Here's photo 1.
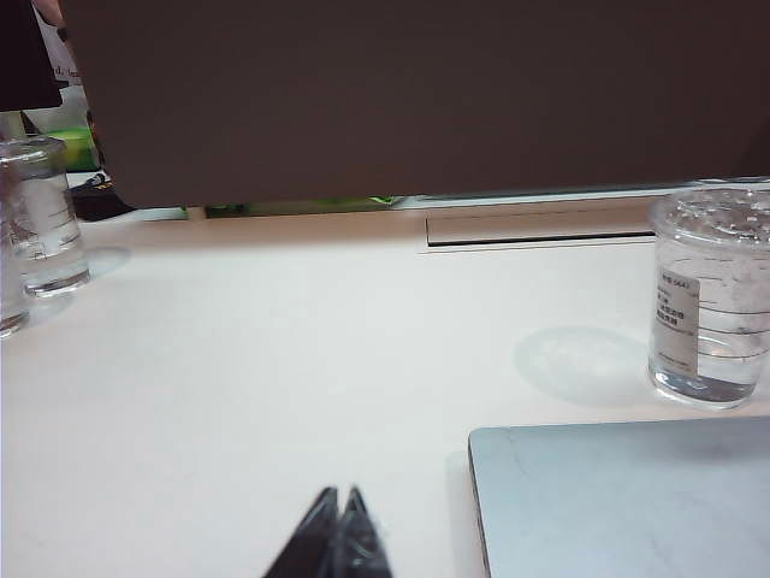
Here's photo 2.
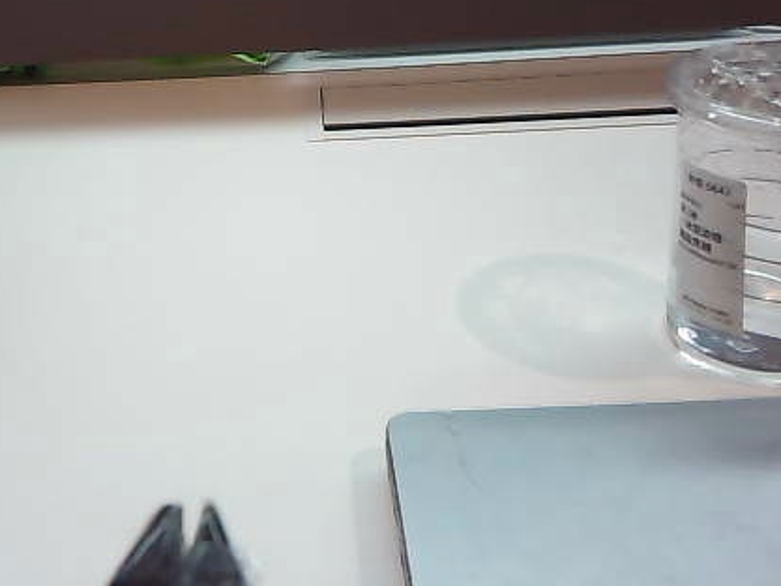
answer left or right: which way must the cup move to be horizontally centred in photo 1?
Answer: left
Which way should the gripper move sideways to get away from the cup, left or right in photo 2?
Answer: left
